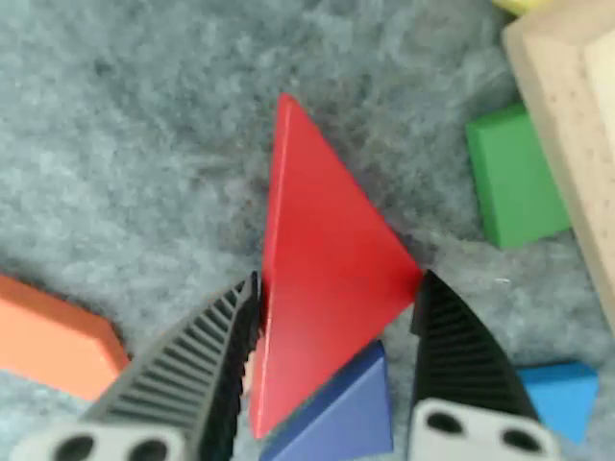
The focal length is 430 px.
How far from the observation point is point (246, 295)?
10.8cm

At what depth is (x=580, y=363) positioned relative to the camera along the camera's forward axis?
0.464 feet

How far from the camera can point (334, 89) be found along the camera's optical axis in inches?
4.01

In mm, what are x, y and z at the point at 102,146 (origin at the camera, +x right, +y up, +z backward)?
(-49, 21, -106)

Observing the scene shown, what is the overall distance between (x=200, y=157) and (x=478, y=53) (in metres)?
0.070

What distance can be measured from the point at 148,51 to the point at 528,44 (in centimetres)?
7.9

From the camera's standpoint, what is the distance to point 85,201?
112mm

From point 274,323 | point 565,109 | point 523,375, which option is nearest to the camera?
point 565,109

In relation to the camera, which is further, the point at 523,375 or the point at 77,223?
the point at 523,375

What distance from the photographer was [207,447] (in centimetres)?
7.6

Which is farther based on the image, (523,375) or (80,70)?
(523,375)

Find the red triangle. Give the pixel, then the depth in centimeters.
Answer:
[308, 231], 10.6 centimeters

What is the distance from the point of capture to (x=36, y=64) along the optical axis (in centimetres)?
9.8

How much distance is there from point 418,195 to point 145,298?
3.21 inches

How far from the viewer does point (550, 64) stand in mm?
85

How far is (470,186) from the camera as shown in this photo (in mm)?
114

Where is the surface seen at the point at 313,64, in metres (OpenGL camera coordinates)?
(0.002, 0.038, -0.099)

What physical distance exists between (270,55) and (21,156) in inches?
2.59
